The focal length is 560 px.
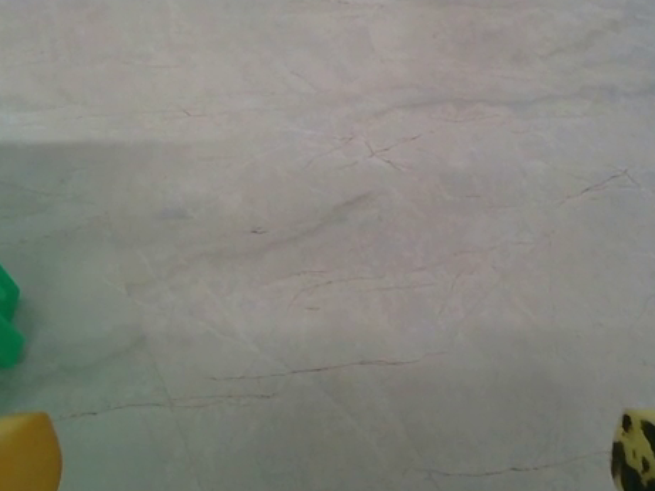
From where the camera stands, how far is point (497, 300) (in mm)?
184

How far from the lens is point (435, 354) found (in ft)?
0.568

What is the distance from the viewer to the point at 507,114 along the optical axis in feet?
0.794

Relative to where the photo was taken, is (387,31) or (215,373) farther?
(387,31)

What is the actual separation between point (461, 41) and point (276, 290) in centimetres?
16.9

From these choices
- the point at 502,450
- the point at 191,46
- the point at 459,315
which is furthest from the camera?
the point at 191,46

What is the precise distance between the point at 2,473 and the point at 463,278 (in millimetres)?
145

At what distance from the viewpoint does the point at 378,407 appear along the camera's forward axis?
163 millimetres

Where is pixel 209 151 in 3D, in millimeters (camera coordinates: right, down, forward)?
(-49, -40, 233)

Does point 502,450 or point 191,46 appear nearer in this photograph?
point 502,450

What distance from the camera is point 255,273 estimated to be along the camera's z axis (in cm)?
19.4

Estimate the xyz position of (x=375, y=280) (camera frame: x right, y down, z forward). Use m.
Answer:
(0.016, 0.012, 0.191)

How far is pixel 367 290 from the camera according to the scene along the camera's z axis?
7.42 inches

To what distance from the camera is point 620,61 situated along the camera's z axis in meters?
0.263

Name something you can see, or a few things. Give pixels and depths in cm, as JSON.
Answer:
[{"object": "table", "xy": [446, 173], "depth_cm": 22.1}]

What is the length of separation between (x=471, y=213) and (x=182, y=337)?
4.40 inches

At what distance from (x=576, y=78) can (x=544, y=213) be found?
0.291 ft

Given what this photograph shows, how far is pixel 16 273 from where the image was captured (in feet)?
0.646
